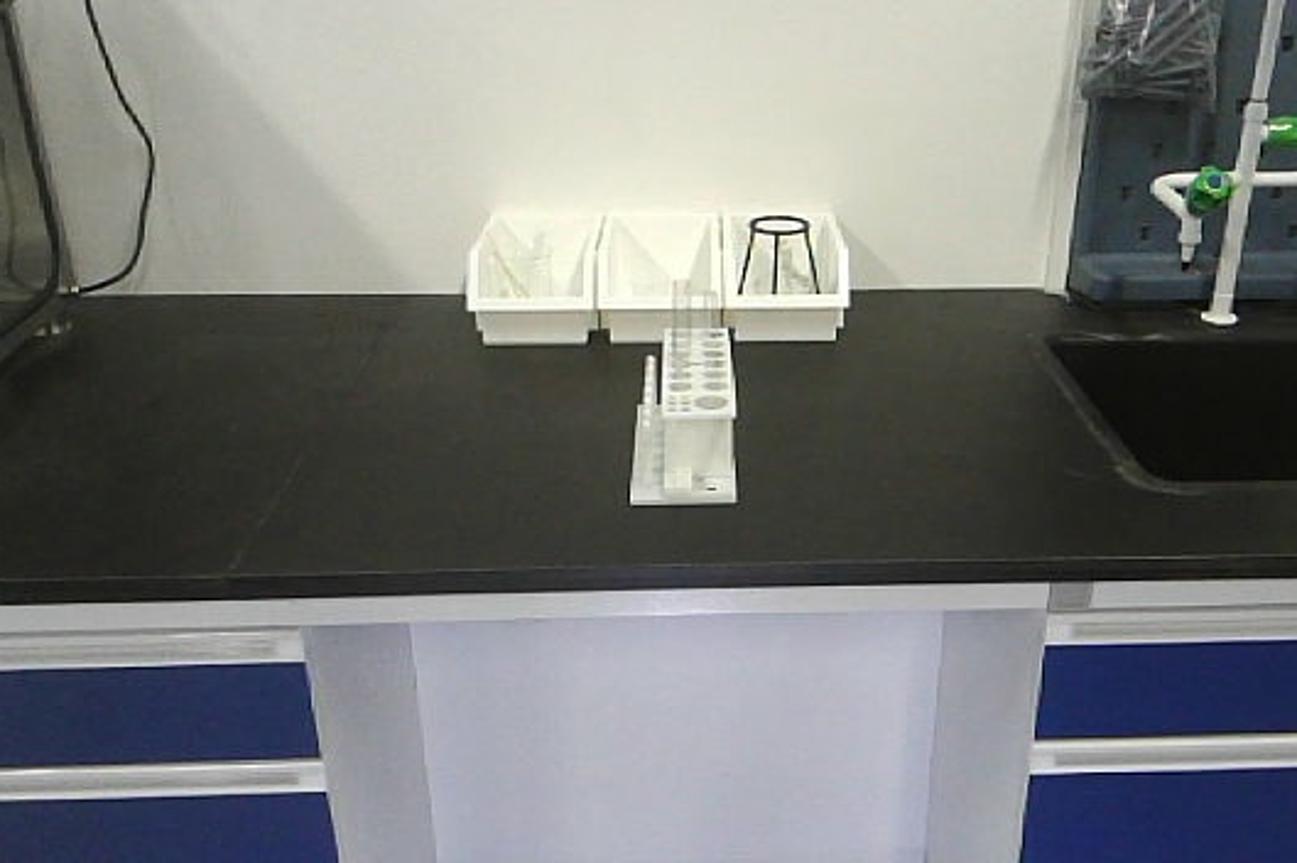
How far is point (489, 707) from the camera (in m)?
1.533
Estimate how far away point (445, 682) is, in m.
1.513
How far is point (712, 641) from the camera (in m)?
1.511
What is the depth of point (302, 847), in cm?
118.9
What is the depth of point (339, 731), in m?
1.165
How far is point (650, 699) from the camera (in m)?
1.535
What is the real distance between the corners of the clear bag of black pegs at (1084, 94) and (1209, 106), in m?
0.175
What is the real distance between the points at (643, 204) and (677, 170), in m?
0.067
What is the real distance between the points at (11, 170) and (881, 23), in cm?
116.7
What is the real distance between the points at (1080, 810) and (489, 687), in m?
0.727
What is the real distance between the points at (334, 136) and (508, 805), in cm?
92.5
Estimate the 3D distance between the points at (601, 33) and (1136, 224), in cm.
76.6
